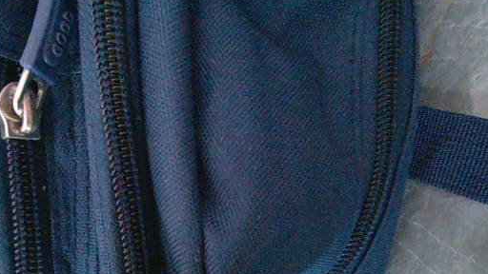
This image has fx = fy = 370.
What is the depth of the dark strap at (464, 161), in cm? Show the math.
Actual size ≈ 2.4 cm
Edges: (458, 194), (474, 116)
Size in pixels = √((474 - 458)² + (194 - 116)²) = 80 px
Depth = focal length · actual size / size in pixels = 370 · 2.4 / 80 = 11.1 cm
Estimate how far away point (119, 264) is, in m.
0.089
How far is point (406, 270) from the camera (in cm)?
13.0
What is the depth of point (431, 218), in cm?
12.3
